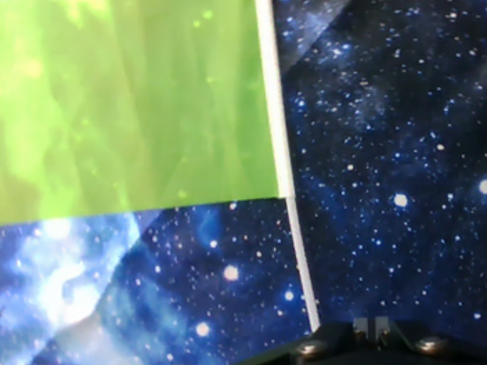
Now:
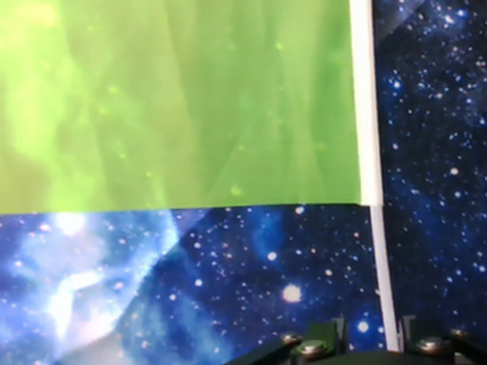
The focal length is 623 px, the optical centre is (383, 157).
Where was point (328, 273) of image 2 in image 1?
[258, 254]
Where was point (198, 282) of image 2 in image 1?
[157, 269]
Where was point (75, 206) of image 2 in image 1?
[60, 214]
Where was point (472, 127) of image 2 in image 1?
[361, 132]
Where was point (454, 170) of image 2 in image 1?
[350, 166]
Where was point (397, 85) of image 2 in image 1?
[302, 103]
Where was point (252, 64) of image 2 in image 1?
[189, 95]
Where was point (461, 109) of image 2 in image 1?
[352, 119]
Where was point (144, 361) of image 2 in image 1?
[119, 335]
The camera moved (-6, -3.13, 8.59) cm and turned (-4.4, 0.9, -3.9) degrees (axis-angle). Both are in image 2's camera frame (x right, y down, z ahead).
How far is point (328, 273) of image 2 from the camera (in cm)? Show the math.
In image 1: (258, 254)
Lens distortion: small
Corrected for the turn = (258, 254) rotated by (4.4, -0.9, 3.9) degrees = (244, 197)
Disparity in x = 244 - 328 = -84 px
Pixels from centre = 244 - 383 = -139 px
Depth = (focal length * move right - pixels from centre * move ahead) / disparity = (623 * (-6) - (-139) * 8.59) / (-84) = (-3738 - (-1194.01)) / (-84) = -2543.99 / (-84) = 30.3 cm
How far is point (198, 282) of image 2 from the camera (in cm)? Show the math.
In image 1: (157, 269)
Lens distortion: small
Corrected for the turn = (157, 269) rotated by (4.4, -0.9, 3.9) degrees = (143, 205)
Disparity in y = 205 - 282 = -77 px
Pixels from centre = 205 - 157 = 48 px
Depth = (focal length * move down - pixels from centre * move ahead) / disparity = (623 * (-3.13) - 48 * 8.59) / (-77) = (-1949.99 - 412.32) / (-77) = -2362.31 / (-77) = 30.7 cm
